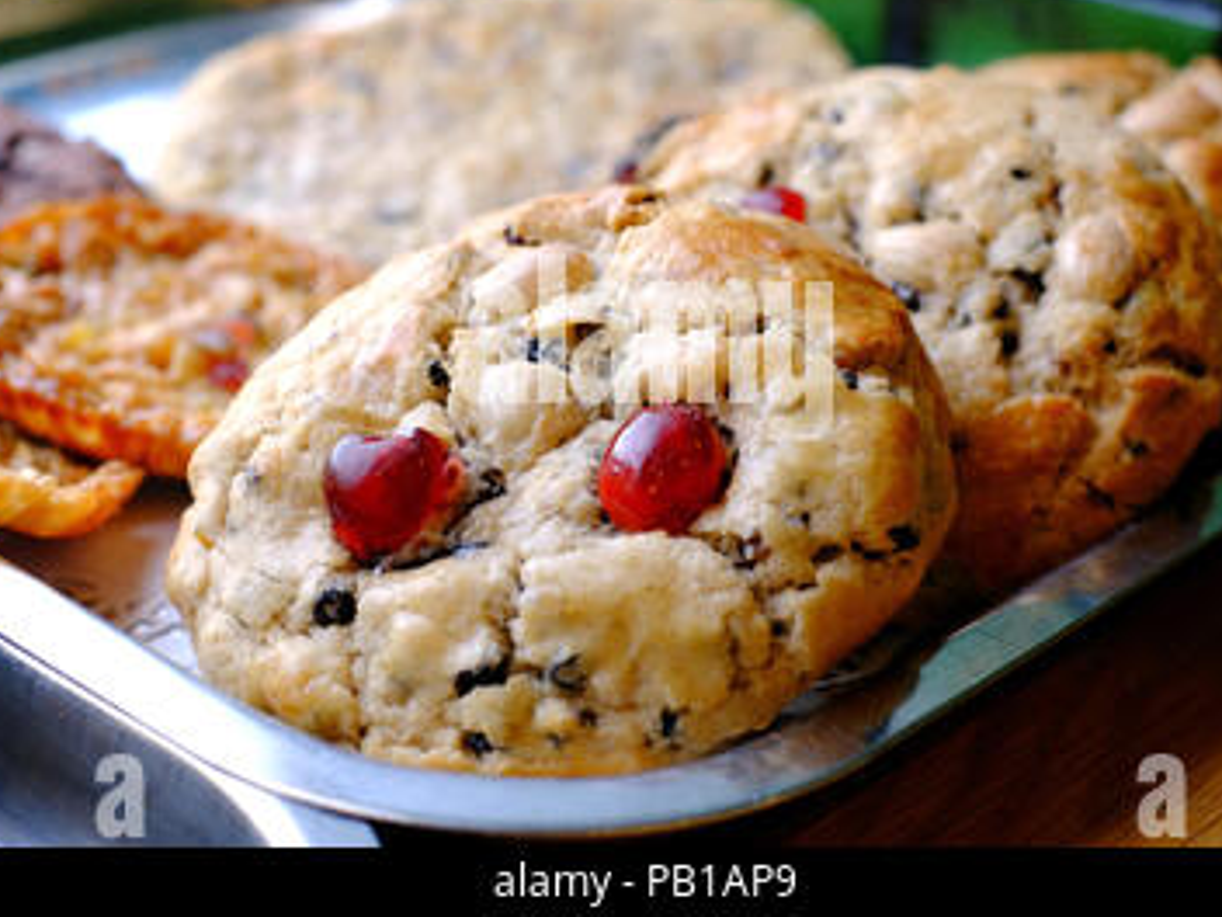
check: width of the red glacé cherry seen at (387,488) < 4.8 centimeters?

Yes

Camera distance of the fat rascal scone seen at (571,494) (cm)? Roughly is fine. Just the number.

35

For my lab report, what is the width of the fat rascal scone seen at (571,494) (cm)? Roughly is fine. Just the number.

11

